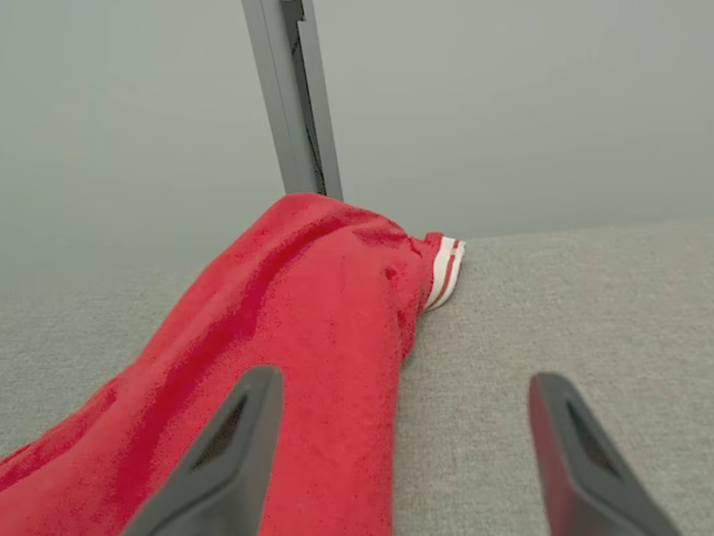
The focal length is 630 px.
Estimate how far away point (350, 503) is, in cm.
20.8
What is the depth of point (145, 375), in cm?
24.8
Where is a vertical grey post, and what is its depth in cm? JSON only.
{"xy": [292, 16], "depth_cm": 61.2}
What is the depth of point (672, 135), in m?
0.648
